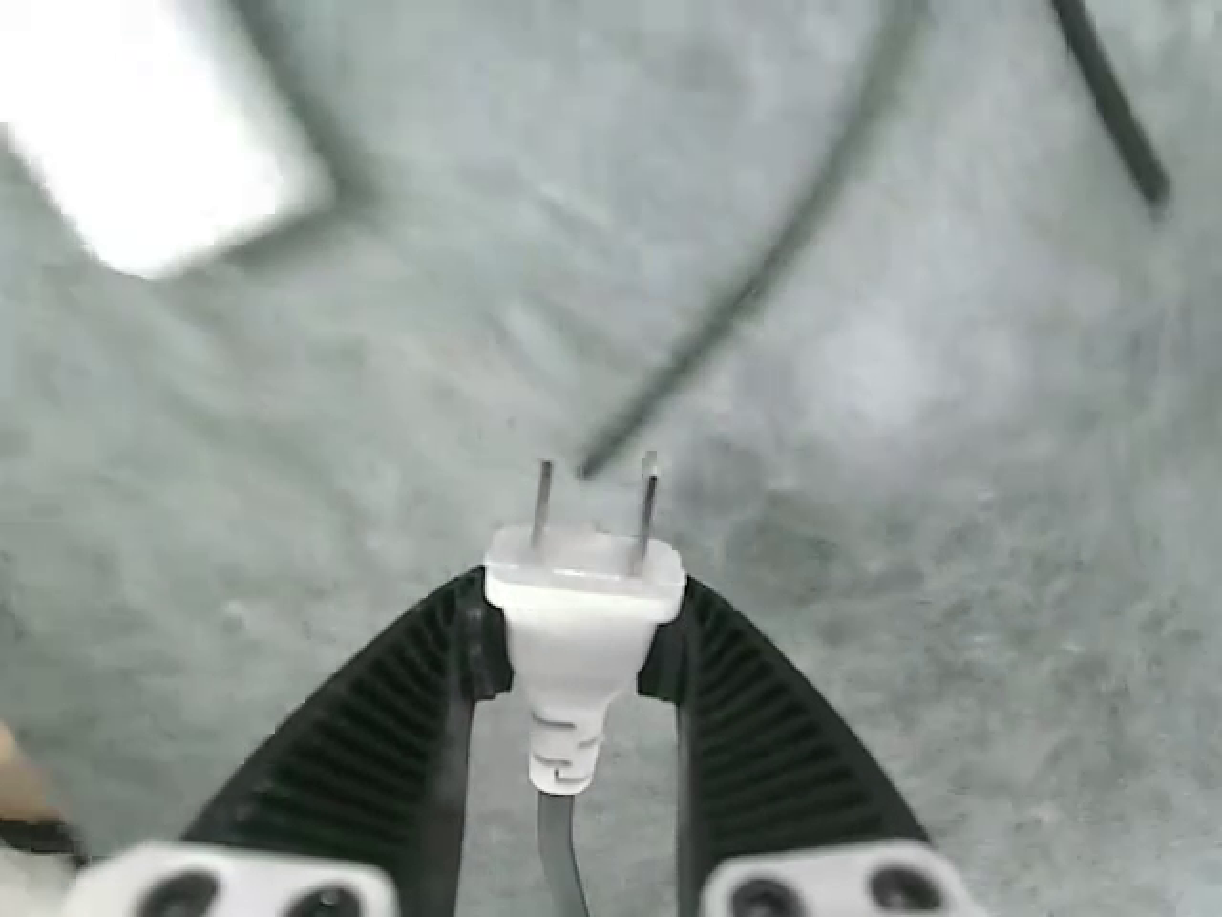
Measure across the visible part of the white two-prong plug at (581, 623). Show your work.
Physical span ≈ 2.4 cm
Endpoints: (508, 641), (681, 599)
Apparent span = √((681 − 508)² + (641 − 599)²) = 178 px
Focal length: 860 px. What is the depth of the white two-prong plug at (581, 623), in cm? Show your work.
Distance from the camera = focal length × physical span / apparent span = 860 × 2.4 / 178 = 11.6 cm
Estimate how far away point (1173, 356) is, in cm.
15.7
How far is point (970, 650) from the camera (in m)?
0.19
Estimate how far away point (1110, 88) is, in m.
0.14
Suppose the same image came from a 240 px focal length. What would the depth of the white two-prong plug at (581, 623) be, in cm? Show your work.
Distance from the camera = focal length × physical span / apparent span = 240 × 2.4 / 178 = 3.2 cm
